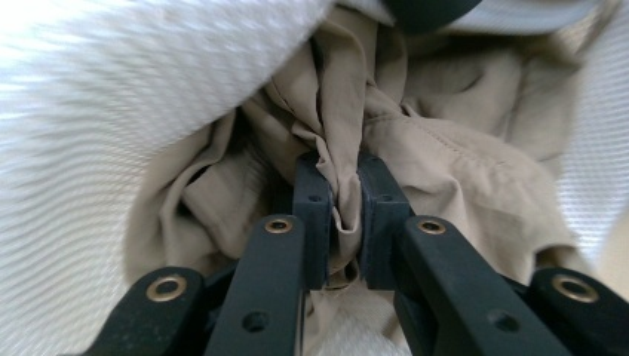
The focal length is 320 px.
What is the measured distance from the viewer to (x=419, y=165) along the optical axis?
0.113 m

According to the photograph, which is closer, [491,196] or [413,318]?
[413,318]

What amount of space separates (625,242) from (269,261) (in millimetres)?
233

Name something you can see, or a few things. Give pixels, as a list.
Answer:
- tan garment [445, 171]

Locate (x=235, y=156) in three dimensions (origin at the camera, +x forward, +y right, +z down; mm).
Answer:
(110, -27, -7)

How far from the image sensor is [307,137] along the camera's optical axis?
9.8 centimetres

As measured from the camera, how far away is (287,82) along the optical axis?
92 millimetres

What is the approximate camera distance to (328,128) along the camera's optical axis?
9.5cm

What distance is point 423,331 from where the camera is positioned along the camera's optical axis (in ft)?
0.214

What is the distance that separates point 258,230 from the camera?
7.3 cm

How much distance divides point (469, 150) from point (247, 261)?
0.100 meters

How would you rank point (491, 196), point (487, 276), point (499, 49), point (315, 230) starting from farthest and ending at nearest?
point (499, 49), point (491, 196), point (315, 230), point (487, 276)

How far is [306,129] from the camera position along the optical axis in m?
0.098

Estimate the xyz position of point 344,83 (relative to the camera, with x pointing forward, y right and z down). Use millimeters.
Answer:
(96, 10, -28)

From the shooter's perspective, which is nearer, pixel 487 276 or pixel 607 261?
pixel 487 276

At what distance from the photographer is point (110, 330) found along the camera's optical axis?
4.8cm

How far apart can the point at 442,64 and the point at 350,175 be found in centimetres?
9.8

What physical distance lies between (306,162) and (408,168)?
0.125ft
